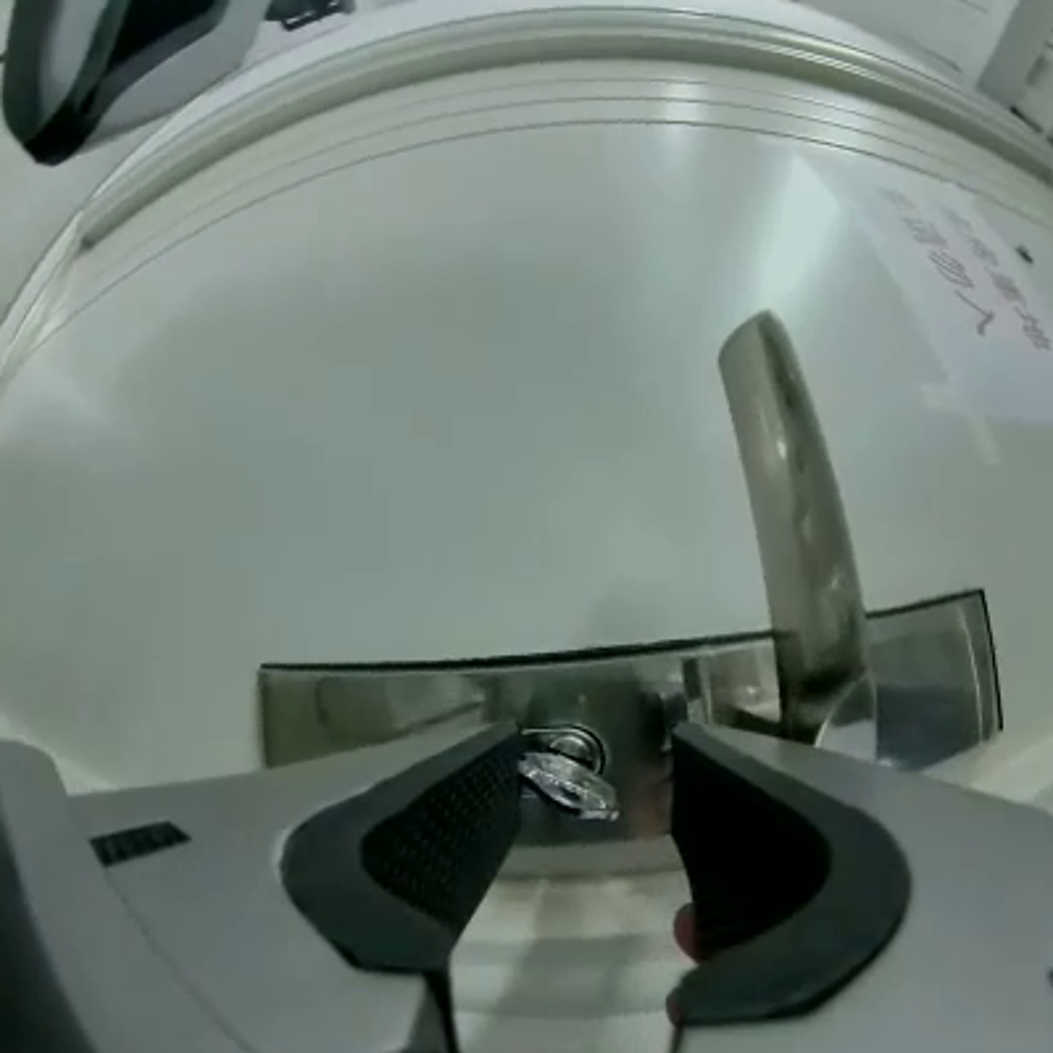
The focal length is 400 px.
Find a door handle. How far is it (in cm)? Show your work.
Location: (788, 506)
Opposite edges: (757, 531), (843, 516)
Size in pixels = √((843 - 757)² + (531 - 516)²) = 87 px
Physical size ≈ 2.2 cm
Distance from the camera = focal length × physical size / size in pixels = 400 × 2.2 / 87 = 10.1 cm
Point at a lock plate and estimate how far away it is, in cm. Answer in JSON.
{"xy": [375, 706], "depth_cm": 13.8}
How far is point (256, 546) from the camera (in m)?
0.166
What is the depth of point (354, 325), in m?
0.200
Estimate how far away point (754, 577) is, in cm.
15.6
